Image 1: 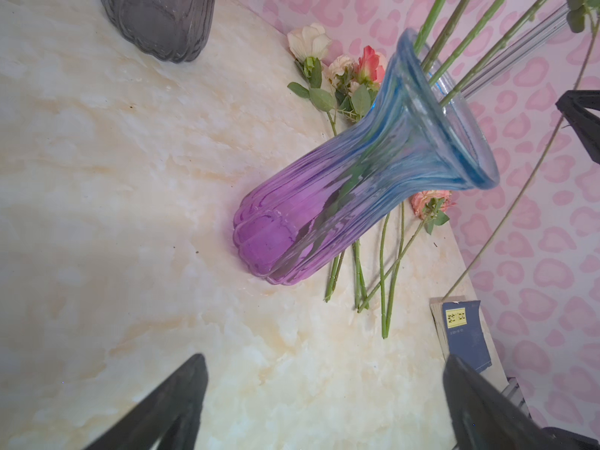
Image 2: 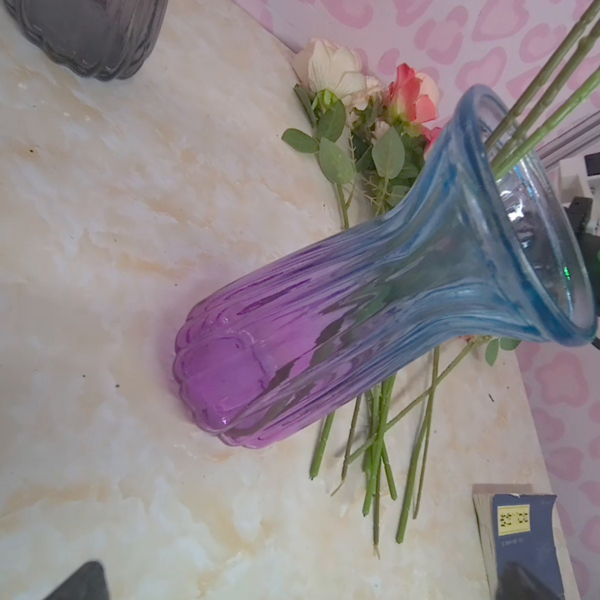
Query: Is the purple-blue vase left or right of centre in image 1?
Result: right
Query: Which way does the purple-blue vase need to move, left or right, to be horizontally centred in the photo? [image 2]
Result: left
